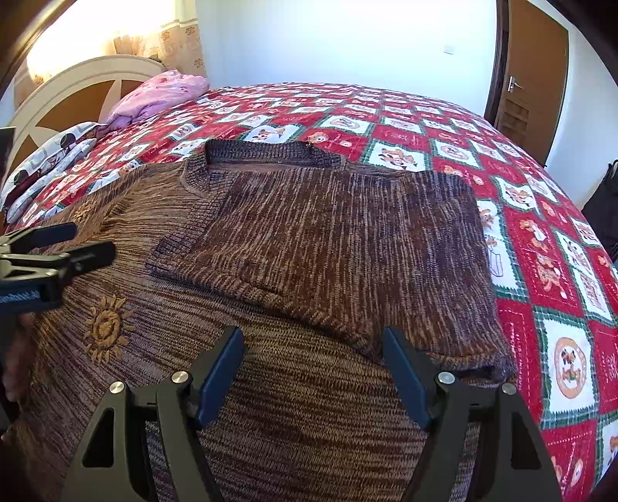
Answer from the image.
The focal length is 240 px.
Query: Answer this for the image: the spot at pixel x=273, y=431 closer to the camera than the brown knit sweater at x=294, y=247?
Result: Yes.
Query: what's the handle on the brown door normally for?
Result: It's used to open and close the door.
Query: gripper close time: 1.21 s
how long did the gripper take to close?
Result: The gripper took 1.21 s to close.
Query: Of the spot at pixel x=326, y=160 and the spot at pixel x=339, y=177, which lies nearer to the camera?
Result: The spot at pixel x=339, y=177.
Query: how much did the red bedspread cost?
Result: Can't tell the bedspread's price from a photo.
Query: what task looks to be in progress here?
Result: Folding a brown sweater on a bed
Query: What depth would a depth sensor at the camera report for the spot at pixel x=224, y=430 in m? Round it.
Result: 0.08 m.
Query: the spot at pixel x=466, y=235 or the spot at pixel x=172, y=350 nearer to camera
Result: The spot at pixel x=172, y=350.
